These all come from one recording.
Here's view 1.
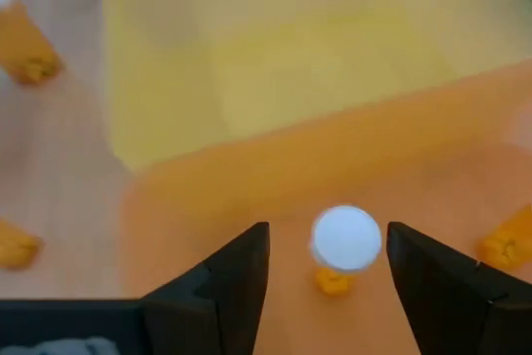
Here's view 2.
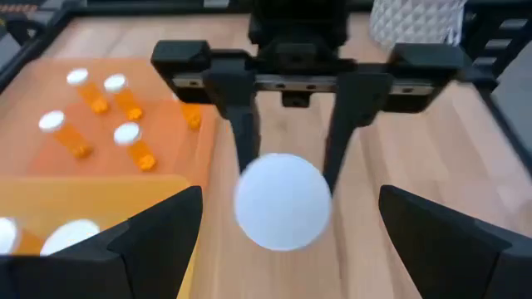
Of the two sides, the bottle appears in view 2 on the left.
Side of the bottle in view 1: left.
